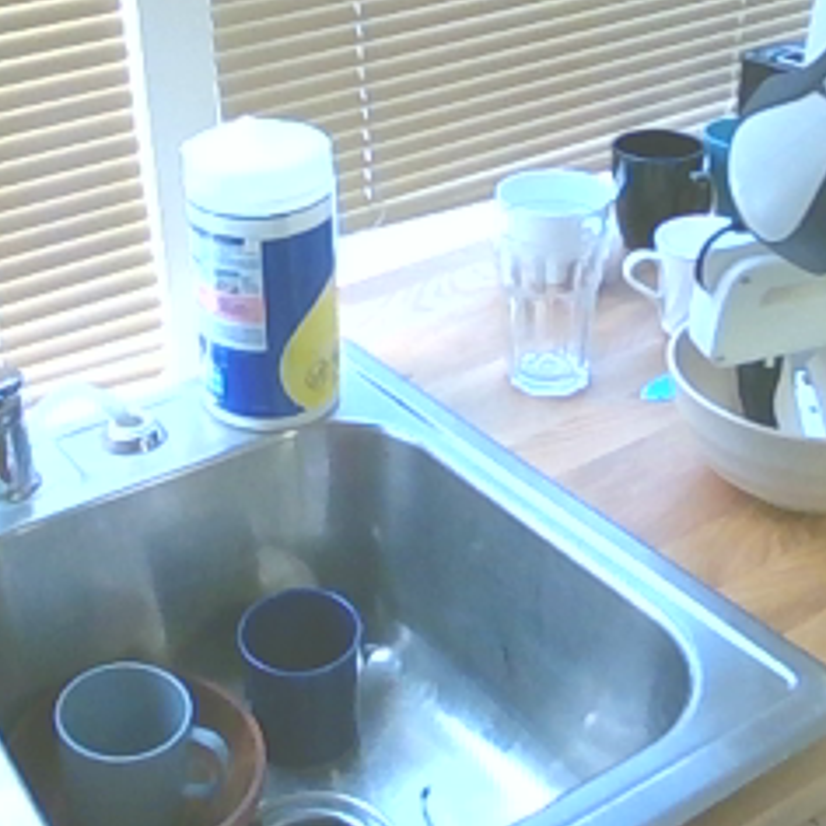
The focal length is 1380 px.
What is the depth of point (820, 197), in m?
0.632
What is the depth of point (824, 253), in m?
0.650
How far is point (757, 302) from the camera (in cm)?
81.4
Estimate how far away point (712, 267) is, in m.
0.808
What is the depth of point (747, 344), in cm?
82.5
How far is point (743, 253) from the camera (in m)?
0.800
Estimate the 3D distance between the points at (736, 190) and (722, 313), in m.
0.149
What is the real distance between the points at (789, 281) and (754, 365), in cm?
6.3
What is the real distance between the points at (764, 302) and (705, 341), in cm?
4.1
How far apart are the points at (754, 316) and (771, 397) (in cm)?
7.5
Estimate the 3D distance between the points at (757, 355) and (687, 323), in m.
0.045
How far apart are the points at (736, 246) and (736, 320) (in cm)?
4.5
